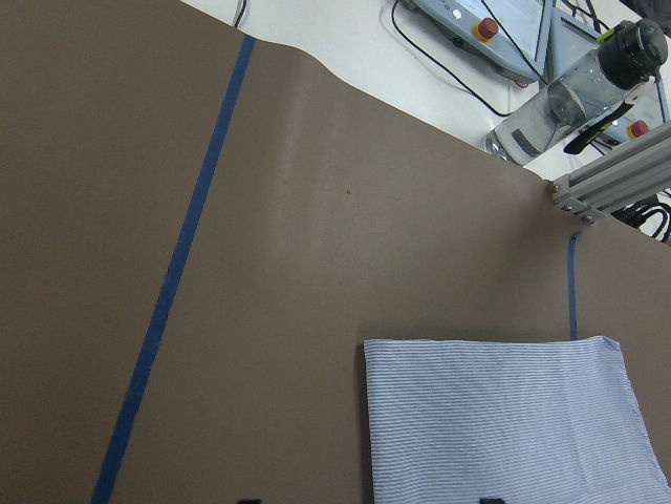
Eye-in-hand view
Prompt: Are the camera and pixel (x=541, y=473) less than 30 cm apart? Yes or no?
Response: no

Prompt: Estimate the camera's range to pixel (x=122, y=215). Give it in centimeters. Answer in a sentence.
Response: The camera is 33.9 cm from pixel (x=122, y=215).

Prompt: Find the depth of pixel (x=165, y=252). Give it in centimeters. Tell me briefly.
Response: Approximately 34.5 cm.

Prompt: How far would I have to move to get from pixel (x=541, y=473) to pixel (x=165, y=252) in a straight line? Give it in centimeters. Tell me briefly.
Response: approx 36.6 cm

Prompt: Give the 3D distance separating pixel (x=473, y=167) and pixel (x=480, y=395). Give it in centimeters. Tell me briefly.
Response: Best guess: 23.6 cm.

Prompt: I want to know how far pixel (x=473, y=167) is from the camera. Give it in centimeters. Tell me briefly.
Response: 52.0 cm or so.

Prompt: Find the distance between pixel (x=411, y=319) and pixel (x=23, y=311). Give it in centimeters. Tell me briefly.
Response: 28.5 cm or so.

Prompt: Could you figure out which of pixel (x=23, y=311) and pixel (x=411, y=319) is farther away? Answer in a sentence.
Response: Pixel (x=411, y=319) is the farther one.

